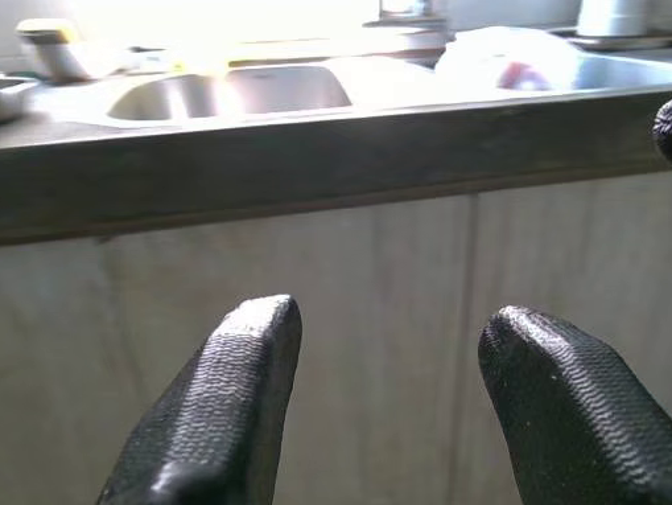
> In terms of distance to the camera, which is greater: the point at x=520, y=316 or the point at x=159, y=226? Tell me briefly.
The farther one is the point at x=159, y=226.
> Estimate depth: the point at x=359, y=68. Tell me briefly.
Somewhere near 92 centimetres.
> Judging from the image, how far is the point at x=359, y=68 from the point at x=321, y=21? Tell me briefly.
I'd say 13 centimetres.
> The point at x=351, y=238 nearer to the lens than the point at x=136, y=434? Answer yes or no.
no
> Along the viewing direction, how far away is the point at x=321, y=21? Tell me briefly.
Roughly 98 centimetres.
